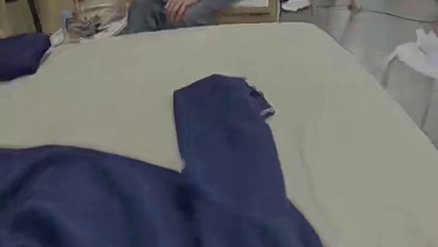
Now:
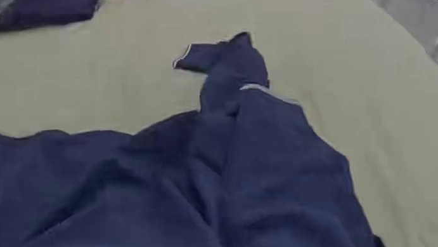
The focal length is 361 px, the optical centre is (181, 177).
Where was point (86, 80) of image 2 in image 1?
[17, 138]
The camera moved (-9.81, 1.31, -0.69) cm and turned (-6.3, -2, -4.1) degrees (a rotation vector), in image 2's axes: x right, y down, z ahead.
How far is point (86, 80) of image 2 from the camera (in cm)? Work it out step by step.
Same point in image 1: (17, 138)
Lens distortion: too large to triangulate
Estimated depth ≈ 61.2 cm
